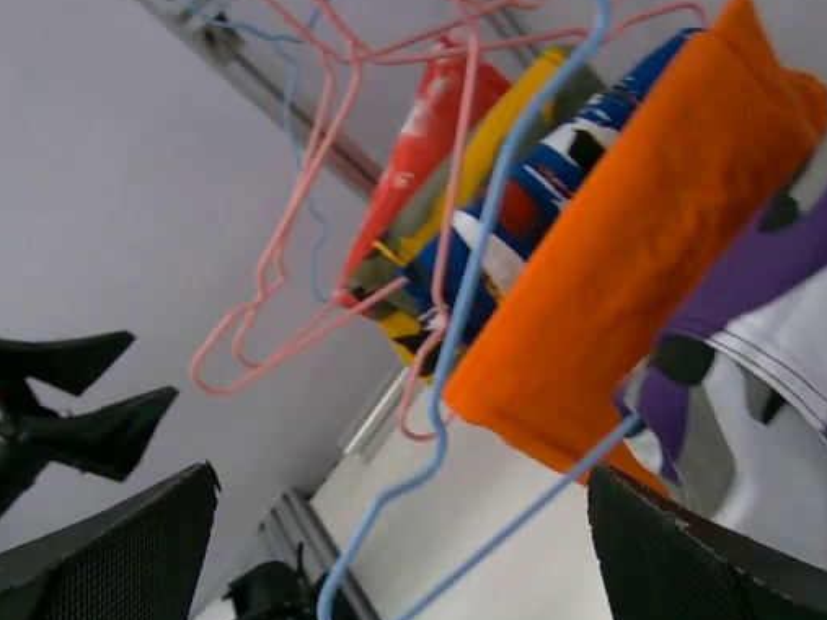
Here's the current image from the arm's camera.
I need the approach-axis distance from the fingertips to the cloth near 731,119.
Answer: 10.0in forward.
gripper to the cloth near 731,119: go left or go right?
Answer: It's right for the cloth near 731,119.
